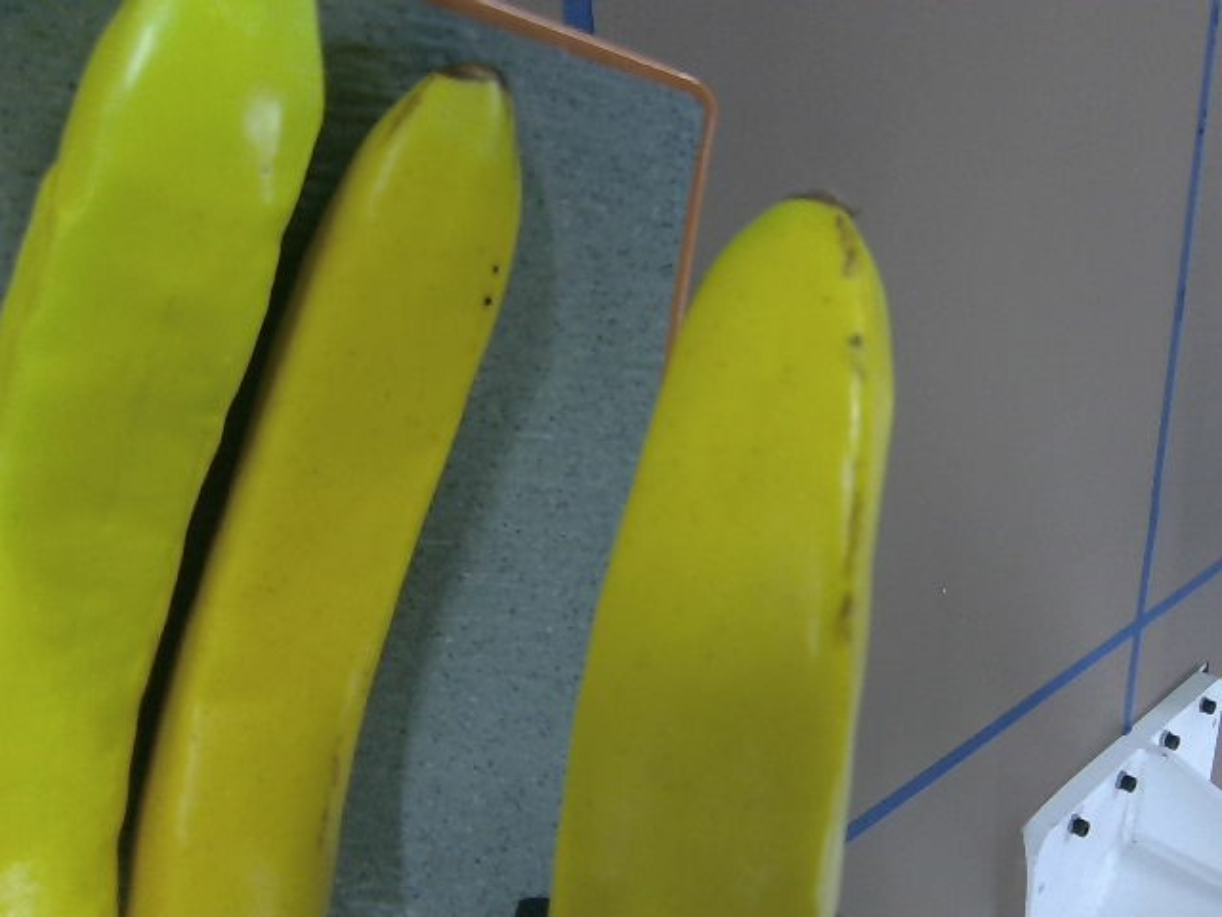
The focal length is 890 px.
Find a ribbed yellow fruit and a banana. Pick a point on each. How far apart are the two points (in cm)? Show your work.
Ribbed yellow fruit: at (401, 285), depth ≈ 15.5 cm
Banana: at (711, 753), depth ≈ 10.9 cm
Gap in the image plane ≈ 8.3 cm
Depth gap = 15.5 - 10.9 = 4.6 cm
Total distance = √(gap in the image plane² + depth gap²) = √(8.3² + 4.6²) = 9.5 cm
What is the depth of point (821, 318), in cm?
12.0
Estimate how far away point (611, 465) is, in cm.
21.1
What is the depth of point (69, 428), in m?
0.133
